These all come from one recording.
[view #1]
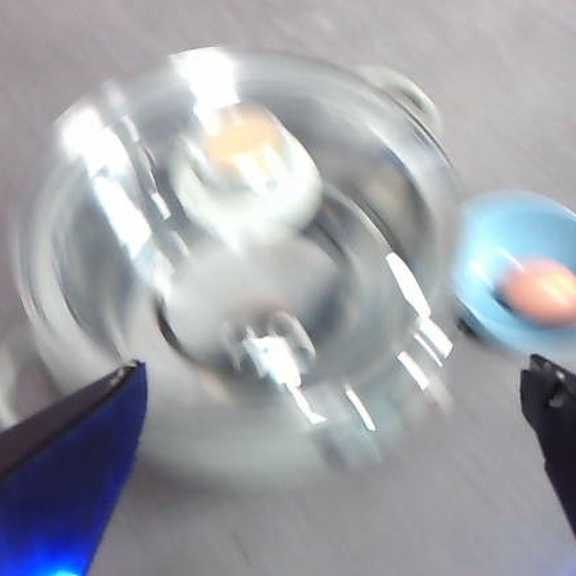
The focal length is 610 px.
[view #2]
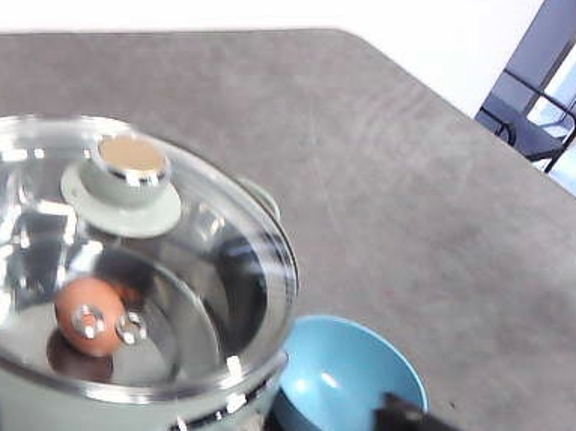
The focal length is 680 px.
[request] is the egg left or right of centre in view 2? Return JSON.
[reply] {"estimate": "left"}
